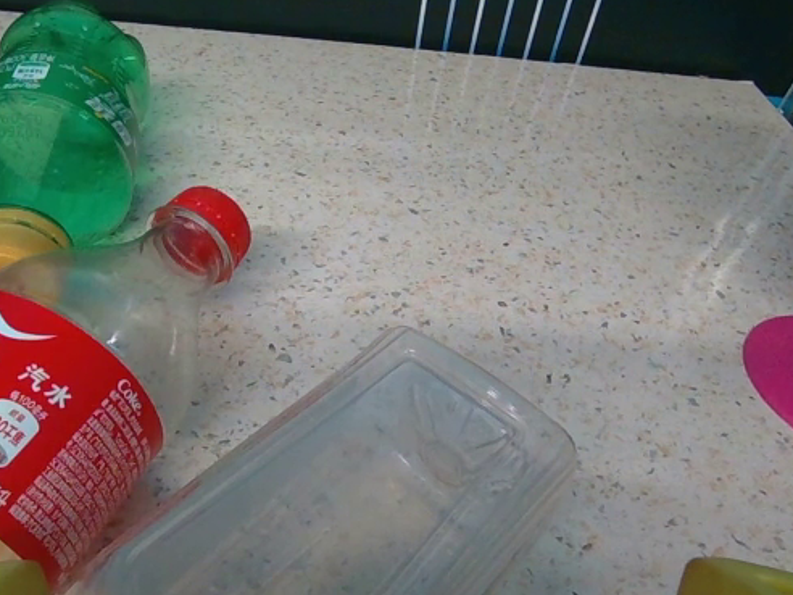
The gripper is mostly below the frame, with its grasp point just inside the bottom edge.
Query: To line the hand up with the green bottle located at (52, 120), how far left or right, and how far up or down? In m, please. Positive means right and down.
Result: -0.103, -0.051
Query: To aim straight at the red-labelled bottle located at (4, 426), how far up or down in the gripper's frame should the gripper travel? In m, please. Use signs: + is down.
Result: -0.005
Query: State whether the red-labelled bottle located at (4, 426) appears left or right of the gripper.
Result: left
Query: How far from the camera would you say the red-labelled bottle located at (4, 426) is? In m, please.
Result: 0.125
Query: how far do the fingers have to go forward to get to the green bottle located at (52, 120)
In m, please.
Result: 0.157
